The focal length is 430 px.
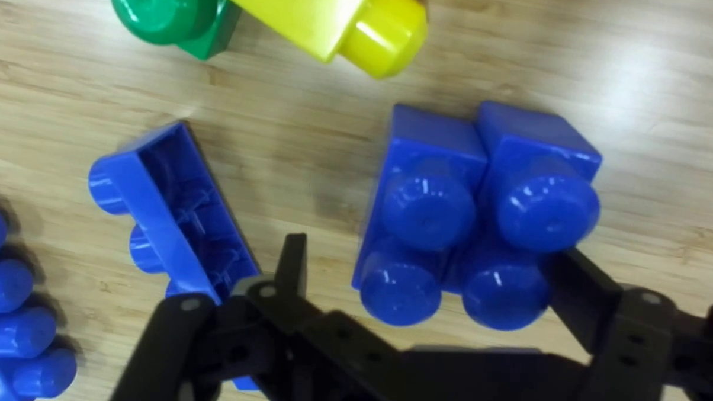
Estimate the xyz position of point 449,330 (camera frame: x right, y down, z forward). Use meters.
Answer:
(0.048, 0.067, 0.224)

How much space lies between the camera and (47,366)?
0.24m

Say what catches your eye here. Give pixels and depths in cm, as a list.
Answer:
- square blue block (462, 217): 12.5 cm

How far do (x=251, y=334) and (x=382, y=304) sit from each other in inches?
1.81

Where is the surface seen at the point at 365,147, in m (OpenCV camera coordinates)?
(0.003, -0.022, 0.180)

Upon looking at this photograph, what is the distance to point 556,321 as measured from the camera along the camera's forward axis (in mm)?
214

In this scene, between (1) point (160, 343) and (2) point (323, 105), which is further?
(2) point (323, 105)

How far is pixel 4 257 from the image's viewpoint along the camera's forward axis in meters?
0.22

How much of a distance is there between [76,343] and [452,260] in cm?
23.9

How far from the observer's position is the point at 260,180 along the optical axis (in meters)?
0.19

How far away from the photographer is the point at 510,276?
0.434 ft

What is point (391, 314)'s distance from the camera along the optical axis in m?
0.14

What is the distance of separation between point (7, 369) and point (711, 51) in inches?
13.77

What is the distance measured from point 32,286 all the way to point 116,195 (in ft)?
0.40

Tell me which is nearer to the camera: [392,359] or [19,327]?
[392,359]

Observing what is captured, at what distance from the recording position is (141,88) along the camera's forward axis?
0.580ft

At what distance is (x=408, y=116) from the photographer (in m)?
0.16

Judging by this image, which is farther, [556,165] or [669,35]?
[669,35]
